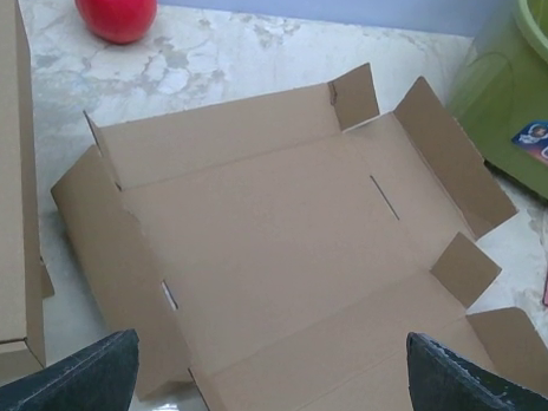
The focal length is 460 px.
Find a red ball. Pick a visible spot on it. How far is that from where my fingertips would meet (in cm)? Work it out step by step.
Where the fingertips would meet: at (270, 341), depth ≈ 14.8 cm
Red ball: at (116, 6), depth ≈ 43.1 cm
Ahead = object depth − fingertip depth = 43.1 − 14.8 = 28.3 cm
Right of the fingertips ≈ -16.2 cm
Down from the fingertips ≈ -26.9 cm
Distance = √(ahead² + right² + down²) = √(28.3² + (-16.2)² + (-26.9)²) = 42.3 cm
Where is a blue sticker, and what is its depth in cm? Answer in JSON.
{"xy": [539, 136], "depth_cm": 49.4}
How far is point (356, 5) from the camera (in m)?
0.597
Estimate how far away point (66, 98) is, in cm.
43.0
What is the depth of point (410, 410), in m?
0.410
